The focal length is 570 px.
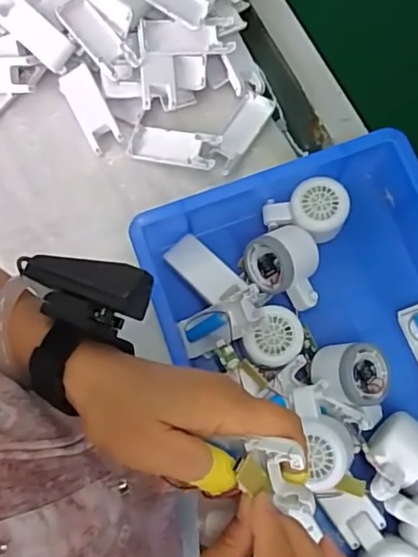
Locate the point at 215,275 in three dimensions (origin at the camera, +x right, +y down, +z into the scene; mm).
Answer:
(7, -3, 561)

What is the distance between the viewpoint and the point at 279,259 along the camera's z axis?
0.544 m

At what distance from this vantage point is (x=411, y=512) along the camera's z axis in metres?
0.491

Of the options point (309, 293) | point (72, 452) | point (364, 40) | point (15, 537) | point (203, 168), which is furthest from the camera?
point (364, 40)

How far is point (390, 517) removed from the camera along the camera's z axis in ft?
1.698

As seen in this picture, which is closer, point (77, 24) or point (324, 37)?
point (77, 24)

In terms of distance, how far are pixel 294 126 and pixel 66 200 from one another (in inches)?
10.80

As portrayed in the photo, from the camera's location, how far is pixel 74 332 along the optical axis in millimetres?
315

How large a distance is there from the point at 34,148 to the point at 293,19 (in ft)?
1.115

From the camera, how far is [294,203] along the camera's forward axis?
1.852 feet

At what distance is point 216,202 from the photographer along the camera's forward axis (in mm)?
553

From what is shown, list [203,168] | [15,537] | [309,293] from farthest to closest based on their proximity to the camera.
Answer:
[203,168] → [309,293] → [15,537]

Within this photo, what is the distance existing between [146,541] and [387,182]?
405 millimetres

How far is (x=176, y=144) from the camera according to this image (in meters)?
0.633

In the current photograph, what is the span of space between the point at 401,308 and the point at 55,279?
1.280 ft

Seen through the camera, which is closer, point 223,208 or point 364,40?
point 223,208

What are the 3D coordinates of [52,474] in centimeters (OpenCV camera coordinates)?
(-8.7, 10.9, 31.1)

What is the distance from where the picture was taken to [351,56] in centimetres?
77.6

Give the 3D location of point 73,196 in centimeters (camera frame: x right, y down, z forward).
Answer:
(-15.3, -9.3, 63.6)

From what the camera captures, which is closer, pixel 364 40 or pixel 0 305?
pixel 0 305

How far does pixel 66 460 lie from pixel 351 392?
0.286 metres

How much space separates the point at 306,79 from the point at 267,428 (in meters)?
0.481

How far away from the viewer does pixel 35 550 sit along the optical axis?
0.280 meters
